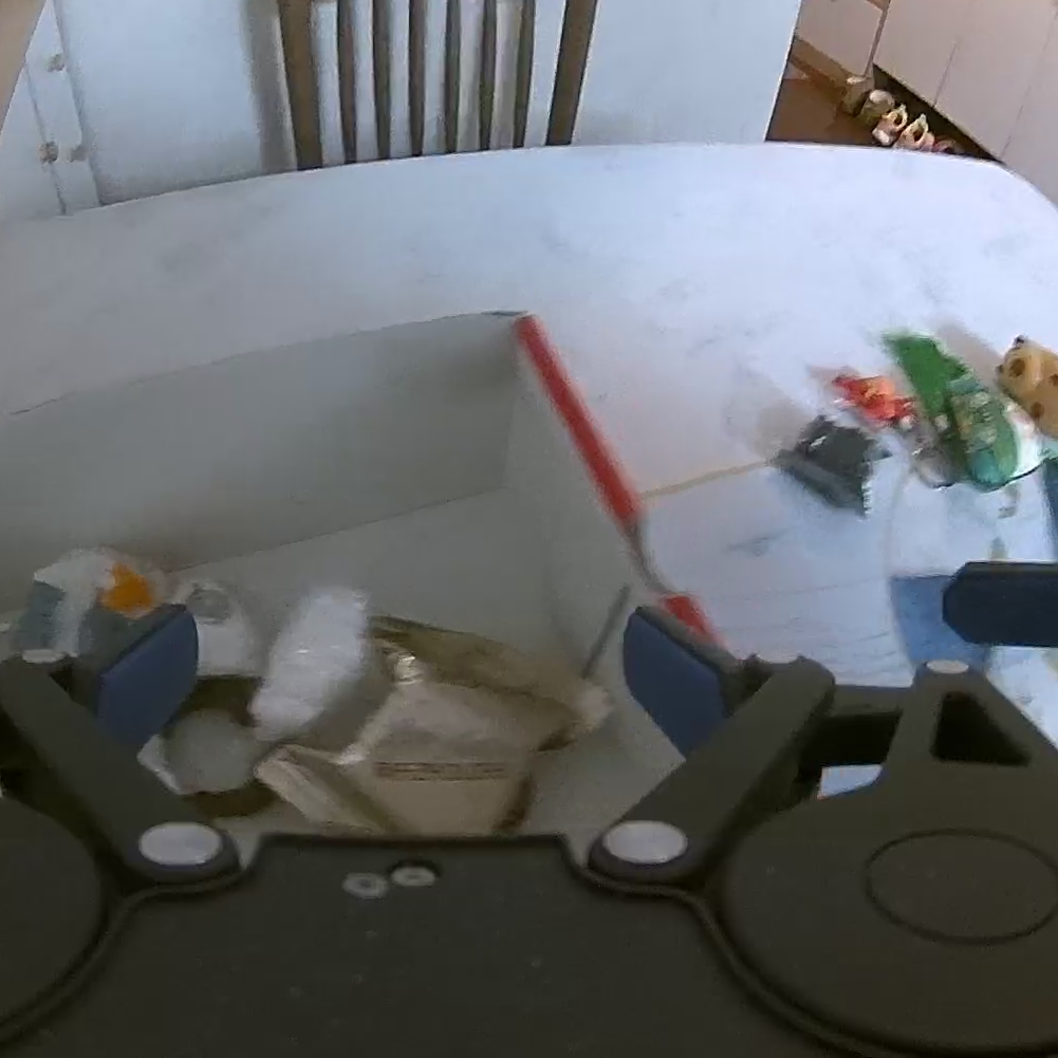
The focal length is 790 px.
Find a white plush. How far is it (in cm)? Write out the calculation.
Position in the image: (317, 654)
Edge pixels: (271, 646), (355, 687)
Size in pixels = sqrt((355 - 271)**2 + (687 - 646)**2) = 93 px
True size ~ 3.3 cm
Depth = focal length * true size / size in pixels = 790 * 3.3 / 93 = 28.0 cm
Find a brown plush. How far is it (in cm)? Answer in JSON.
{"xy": [1046, 389], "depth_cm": 37.5}
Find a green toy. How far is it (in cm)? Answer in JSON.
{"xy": [957, 410], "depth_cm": 37.4}
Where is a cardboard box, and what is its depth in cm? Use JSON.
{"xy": [222, 431], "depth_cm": 27.9}
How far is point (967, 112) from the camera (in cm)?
190.6
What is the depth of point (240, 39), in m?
1.020
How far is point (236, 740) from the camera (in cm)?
27.6
